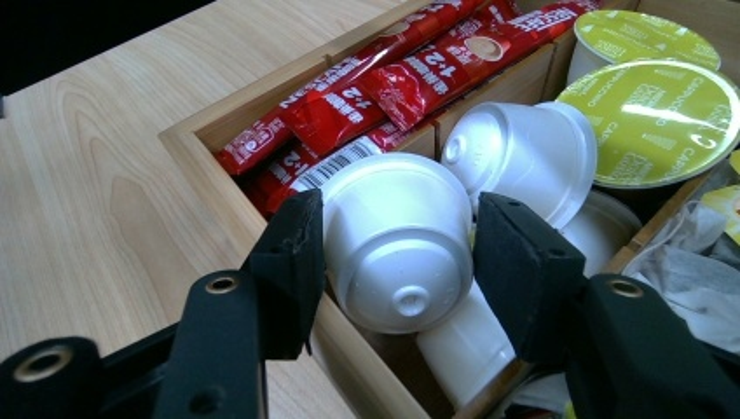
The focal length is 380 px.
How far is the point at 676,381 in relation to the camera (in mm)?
45

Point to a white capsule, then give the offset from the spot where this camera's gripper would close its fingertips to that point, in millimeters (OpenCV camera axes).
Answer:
[393,250], offset (-4, 2, -30)

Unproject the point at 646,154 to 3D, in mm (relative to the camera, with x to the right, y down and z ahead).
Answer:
(85, -17, 115)

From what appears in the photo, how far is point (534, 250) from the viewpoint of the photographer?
6.9 cm

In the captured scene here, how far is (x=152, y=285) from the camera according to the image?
0.650 ft

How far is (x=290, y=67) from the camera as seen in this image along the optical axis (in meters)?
0.170

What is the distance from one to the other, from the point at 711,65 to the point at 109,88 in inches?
15.68

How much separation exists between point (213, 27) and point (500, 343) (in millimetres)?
390

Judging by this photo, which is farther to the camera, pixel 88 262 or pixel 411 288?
pixel 88 262

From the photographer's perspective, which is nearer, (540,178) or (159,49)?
(540,178)

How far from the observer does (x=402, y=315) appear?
0.085m

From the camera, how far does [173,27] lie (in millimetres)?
379

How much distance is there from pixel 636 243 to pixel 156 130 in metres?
0.298

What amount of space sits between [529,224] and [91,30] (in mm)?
572

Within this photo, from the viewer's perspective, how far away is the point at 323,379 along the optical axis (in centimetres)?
15.8

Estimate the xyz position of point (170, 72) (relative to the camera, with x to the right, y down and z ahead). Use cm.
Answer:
(-17.2, -11.8, 32.6)

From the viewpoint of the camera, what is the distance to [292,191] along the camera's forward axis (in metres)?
0.124

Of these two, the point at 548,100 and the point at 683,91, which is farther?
the point at 548,100
